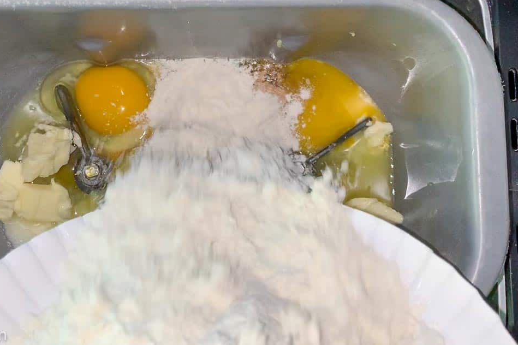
The width of the egg yolk at column 327, row 103 is 0.04m.
Lengthwise, the raw egg at column 335, row 120 comes in at around 0.08m.
The camera is separated from the raw egg at column 335, row 120 by 0.30m.
The egg yolk at column 327, row 103 lies at roughly 0.30m from the camera.
